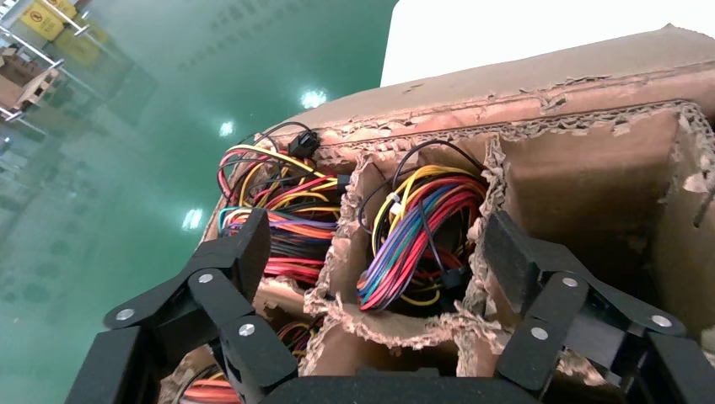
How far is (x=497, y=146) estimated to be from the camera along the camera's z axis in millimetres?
178

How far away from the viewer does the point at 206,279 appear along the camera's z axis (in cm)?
11.0

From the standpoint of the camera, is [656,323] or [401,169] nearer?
[656,323]

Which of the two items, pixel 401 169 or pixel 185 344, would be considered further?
pixel 401 169

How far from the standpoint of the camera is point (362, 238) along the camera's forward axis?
205 mm

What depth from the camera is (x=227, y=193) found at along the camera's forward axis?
244 millimetres

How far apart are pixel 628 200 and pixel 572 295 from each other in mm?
127

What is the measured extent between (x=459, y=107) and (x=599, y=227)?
118mm

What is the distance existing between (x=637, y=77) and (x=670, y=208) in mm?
71

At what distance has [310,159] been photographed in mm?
241

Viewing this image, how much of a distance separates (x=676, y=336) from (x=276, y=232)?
0.571 ft

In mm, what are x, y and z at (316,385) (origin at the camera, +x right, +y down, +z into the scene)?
(-8, 34, 69)

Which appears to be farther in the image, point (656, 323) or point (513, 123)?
point (513, 123)

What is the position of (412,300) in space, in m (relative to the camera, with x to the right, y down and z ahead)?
(0.030, 0.051, 0.200)

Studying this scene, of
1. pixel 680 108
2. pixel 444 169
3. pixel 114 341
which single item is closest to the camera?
pixel 114 341

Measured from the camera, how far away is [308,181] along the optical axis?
0.759ft

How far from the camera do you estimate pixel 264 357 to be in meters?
0.081

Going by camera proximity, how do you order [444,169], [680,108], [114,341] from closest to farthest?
1. [114,341]
2. [680,108]
3. [444,169]

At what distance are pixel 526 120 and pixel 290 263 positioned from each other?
0.477ft

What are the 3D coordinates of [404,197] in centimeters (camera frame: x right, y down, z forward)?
(2.4, -0.5, 19.5)

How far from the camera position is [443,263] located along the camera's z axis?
19.4cm

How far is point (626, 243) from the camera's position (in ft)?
0.743

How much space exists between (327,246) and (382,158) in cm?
6.1
